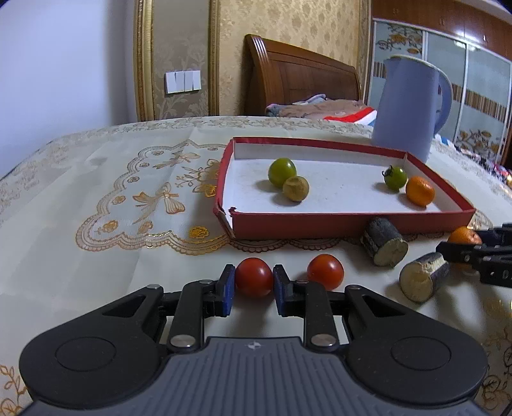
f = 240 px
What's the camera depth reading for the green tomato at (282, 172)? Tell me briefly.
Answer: It's about 10.6 inches away.
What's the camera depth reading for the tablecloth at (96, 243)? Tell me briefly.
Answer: It's about 7.5 inches away.
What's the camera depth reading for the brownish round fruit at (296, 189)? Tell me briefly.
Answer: It's about 9.8 inches away.
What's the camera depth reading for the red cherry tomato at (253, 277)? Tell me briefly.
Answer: It's about 5.5 inches away.
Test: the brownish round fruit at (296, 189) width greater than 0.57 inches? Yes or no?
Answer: Yes.
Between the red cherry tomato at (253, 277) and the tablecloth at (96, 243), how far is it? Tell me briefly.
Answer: 6.2 inches
